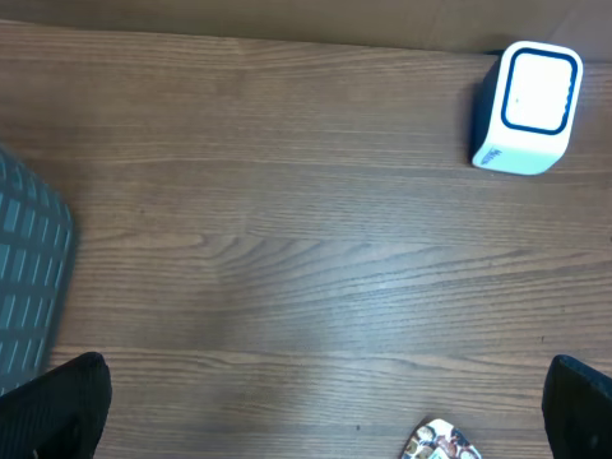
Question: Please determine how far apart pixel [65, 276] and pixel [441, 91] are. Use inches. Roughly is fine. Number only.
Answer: 19

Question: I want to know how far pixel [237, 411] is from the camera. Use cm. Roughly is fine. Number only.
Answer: 43

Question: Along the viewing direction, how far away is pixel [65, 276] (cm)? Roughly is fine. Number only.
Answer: 43

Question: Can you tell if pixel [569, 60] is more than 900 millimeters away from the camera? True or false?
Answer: false

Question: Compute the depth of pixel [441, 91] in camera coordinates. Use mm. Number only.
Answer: 511

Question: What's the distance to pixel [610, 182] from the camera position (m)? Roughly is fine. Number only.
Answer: 0.49

